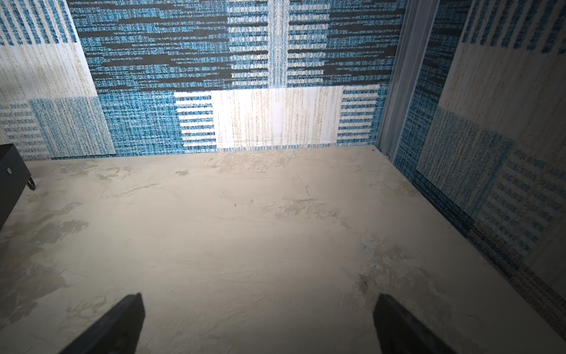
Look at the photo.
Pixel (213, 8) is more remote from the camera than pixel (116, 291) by 15.8 centimetres.
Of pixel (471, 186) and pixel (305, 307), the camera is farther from pixel (471, 186).
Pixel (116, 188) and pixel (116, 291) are 18.9 centimetres apart.
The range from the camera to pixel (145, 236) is 28.2 centimetres.
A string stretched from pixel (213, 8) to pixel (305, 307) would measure 42.5 centimetres.
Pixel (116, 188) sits 35.7 centimetres from the camera.
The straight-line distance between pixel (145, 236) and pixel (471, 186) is 44.0 centimetres.
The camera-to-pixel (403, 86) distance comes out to 45.5 centimetres.
